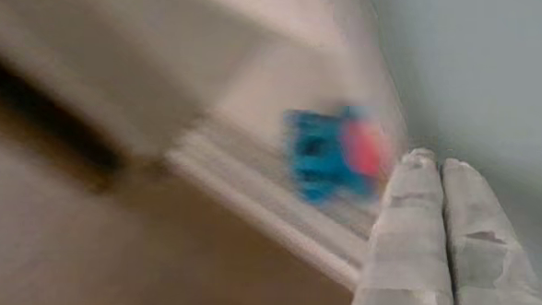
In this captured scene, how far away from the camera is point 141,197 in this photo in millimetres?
1214

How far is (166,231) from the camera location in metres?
1.15

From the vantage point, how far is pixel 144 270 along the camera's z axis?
3.532ft

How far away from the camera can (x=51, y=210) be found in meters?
1.21

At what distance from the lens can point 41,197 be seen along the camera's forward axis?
124.4 cm
